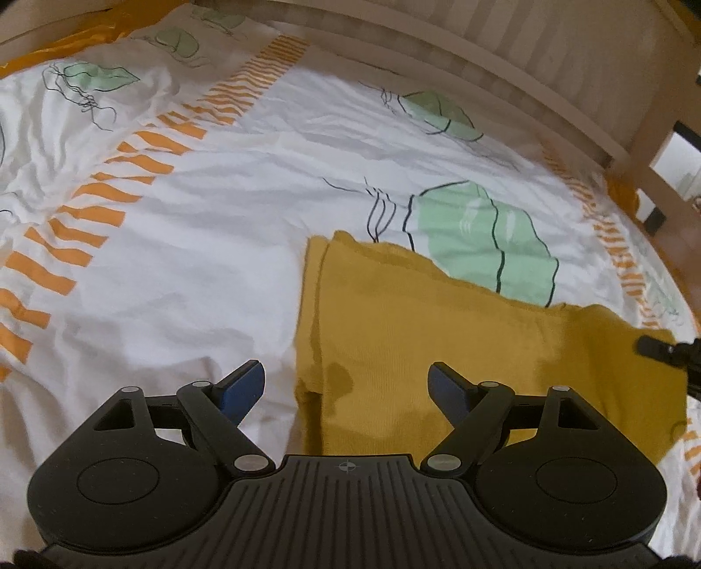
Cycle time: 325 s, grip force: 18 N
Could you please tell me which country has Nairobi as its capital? Kenya
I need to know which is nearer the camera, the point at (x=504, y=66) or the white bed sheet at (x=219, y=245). the white bed sheet
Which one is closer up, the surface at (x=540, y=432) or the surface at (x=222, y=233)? the surface at (x=540, y=432)
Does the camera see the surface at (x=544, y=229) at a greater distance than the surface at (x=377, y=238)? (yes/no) yes
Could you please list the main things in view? A cloth garment, printed bedding, a pale rail and black grippers
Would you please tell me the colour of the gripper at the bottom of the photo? The gripper is mostly black.
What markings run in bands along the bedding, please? Rows of short orange stripes
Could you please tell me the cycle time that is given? The cycle time is 325 s.
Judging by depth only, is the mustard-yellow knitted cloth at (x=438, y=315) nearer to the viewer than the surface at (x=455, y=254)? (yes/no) yes
